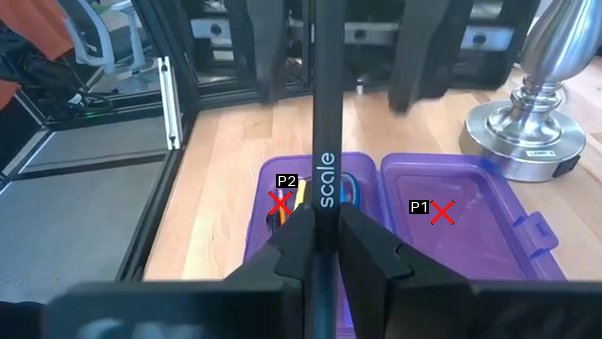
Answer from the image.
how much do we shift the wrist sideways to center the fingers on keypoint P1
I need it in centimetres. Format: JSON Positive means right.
{"right_cm": 14.6}
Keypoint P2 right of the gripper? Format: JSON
{"value": false}
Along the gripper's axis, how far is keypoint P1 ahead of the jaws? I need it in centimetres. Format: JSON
{"value_cm": 20.3}
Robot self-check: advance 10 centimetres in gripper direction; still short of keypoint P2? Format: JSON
{"value": true}
